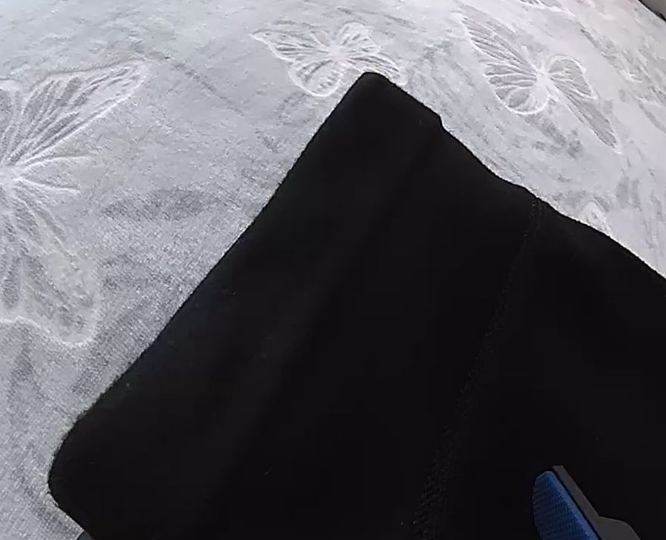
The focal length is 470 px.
| farther one between the black knitted pants located at (x=395, y=371) and the surface at (x=516, y=231) | the surface at (x=516, y=231) |
| farther one between the surface at (x=354, y=232) and the surface at (x=296, y=432) | the surface at (x=354, y=232) |
| farther one between the pale grey butterfly-patterned blanket located at (x=70, y=129) and the surface at (x=323, y=249) | the pale grey butterfly-patterned blanket located at (x=70, y=129) |
| farther one between the surface at (x=403, y=386) and the surface at (x=263, y=43) | the surface at (x=263, y=43) |
| camera depth of the surface at (x=371, y=60) | 22.1 cm |
